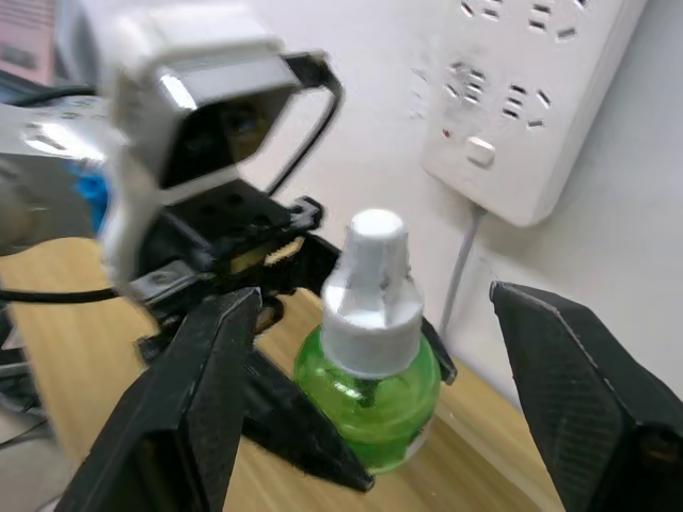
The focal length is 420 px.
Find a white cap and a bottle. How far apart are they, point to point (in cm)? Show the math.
White cap: pixel (374, 303), depth ≈ 10.0 cm
Bottle: pixel (366, 367), depth ≈ 10.9 cm
Difference in the image plane ≈ 1.8 cm
Depth difference = 10.9 - 10.0 = 0.9 cm
Straight-line distance = sqrt(difference in the image plane^2 + depth difference^2) = sqrt(1.8^2 + 0.9^2) = 2.0 cm
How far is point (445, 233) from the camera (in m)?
0.327
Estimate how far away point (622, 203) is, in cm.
22.2
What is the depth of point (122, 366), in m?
0.383
